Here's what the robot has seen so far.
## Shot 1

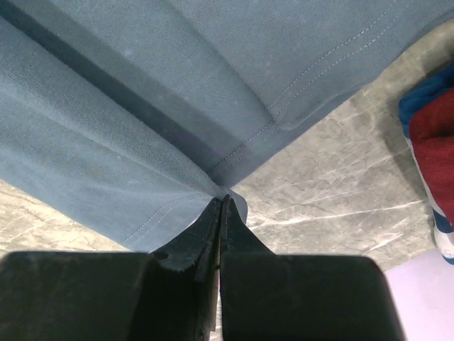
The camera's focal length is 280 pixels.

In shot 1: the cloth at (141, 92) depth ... 0.139 metres
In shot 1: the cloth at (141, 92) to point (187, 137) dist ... 0.034 metres
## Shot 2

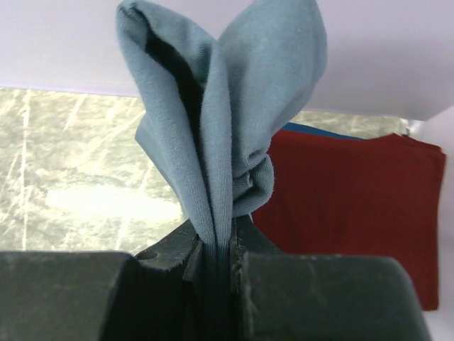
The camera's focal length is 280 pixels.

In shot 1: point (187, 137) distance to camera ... 0.158 metres
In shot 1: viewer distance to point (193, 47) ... 0.127 metres
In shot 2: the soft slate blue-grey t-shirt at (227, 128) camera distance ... 0.099 metres
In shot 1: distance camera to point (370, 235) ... 0.253 metres
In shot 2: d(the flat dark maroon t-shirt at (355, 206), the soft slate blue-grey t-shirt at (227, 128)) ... 0.311 metres
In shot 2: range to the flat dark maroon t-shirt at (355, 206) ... 0.358 metres
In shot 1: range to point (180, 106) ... 0.146 metres
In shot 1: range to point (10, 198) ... 0.172 metres
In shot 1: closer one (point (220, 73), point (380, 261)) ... point (220, 73)
